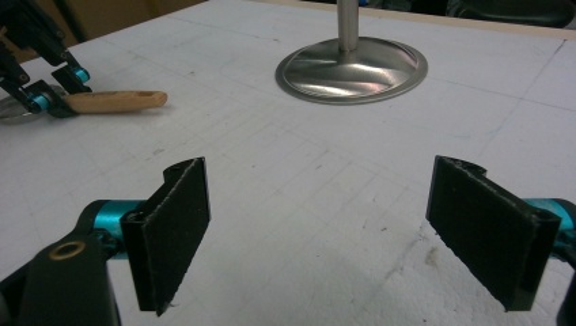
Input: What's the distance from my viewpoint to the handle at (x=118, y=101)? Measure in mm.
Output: Looks like 274 mm.
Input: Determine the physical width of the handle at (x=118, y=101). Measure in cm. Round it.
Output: Something like 2 cm.
